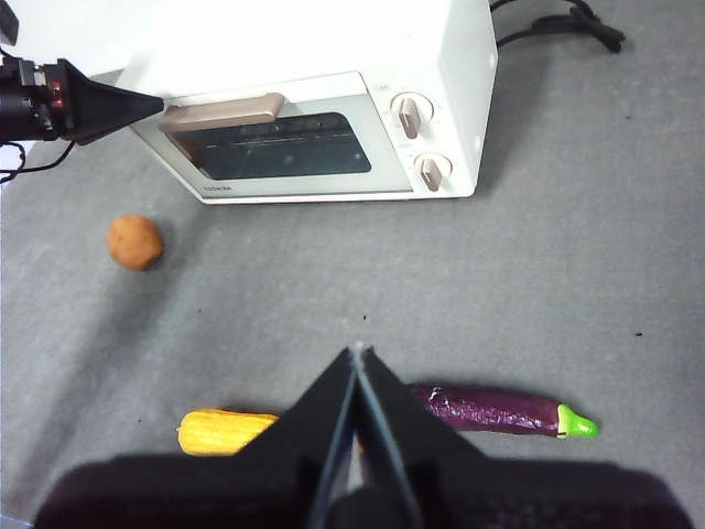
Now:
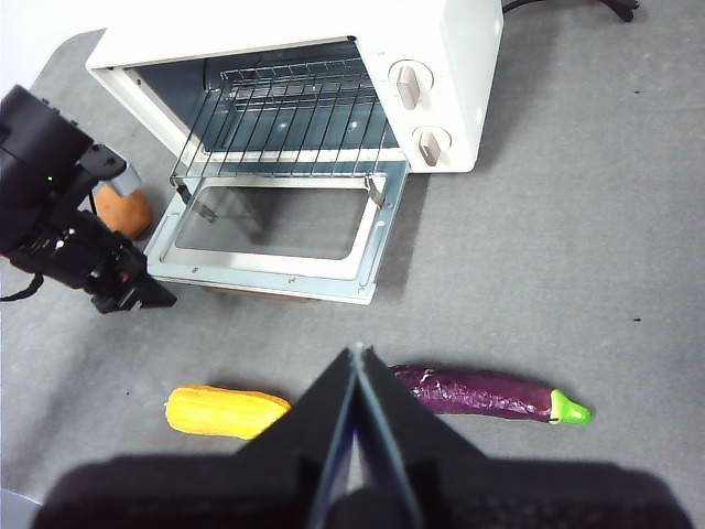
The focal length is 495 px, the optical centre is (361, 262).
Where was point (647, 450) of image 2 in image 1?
[655, 462]
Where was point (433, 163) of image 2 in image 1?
[435, 189]
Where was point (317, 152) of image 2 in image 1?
[324, 182]
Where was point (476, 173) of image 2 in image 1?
[476, 197]
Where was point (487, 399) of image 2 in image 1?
[495, 415]
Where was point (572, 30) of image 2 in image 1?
[563, 62]
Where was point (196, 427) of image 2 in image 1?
[208, 451]
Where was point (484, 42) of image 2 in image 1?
[479, 75]
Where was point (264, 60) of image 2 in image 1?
hidden
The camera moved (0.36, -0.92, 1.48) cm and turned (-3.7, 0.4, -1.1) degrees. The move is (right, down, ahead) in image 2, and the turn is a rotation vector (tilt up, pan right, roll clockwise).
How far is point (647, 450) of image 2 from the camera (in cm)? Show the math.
Match in image 1: (655, 462)
Lens distortion: small
Corrected for the turn = (655, 462) rotated by (3.7, -0.4, 1.1) degrees = (640, 430)
Shift in y = 430 − 450 = -20 px
Pixels from centre = 430 − 262 = 168 px
Depth = (focal length × move down − pixels from centre × move ahead) / shift = (495 × (-0.92) − 168 × 1.48) / (-20) = (-455.4 − 248.64) / (-20) = -704.04 / (-20) = 35.2 cm
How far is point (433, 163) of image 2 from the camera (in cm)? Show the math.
Match in image 1: (435, 189)
Lens distortion: small
Corrected for the turn = (435, 189) rotated by (3.7, -0.4, 1.1) degrees = (434, 157)
Shift in y = 157 − 163 = -6 px, too small to triangulate
Estimated depth ≈ 47.4 cm
